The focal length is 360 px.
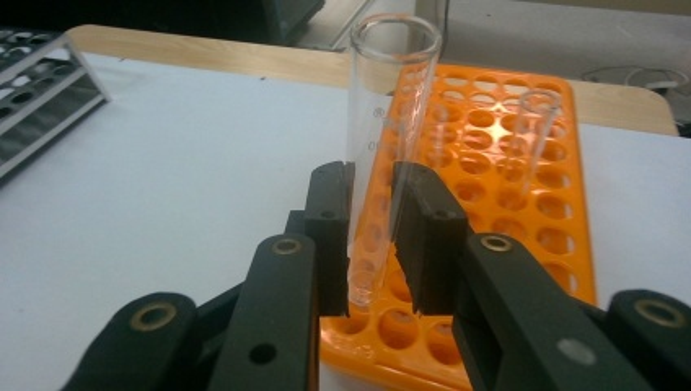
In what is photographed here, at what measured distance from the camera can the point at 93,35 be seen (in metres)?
0.536

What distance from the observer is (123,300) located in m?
0.229

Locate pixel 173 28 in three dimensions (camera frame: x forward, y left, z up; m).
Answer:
(1.450, 0.706, 0.688)

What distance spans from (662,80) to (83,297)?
1936 millimetres

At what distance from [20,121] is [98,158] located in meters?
0.073

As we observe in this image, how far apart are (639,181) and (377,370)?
251 millimetres

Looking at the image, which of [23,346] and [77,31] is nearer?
[23,346]

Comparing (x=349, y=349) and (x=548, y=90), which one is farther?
(x=548, y=90)

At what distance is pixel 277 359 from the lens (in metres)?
0.048

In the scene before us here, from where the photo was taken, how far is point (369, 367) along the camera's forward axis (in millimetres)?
152

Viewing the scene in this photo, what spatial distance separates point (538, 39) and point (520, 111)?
5.775ft

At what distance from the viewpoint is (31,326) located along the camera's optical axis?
8.77 inches

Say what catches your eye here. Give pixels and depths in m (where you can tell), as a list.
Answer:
- orange rack (506, 163): 0.217 m
- upright clear glass tube (391, 106)

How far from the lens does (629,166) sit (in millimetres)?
273

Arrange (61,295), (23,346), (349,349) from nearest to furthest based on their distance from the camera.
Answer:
1. (349,349)
2. (23,346)
3. (61,295)

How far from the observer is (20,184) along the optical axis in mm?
306

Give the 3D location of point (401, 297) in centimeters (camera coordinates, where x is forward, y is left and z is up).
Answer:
(16.8, -2.7, -4.8)

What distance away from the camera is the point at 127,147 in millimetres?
328
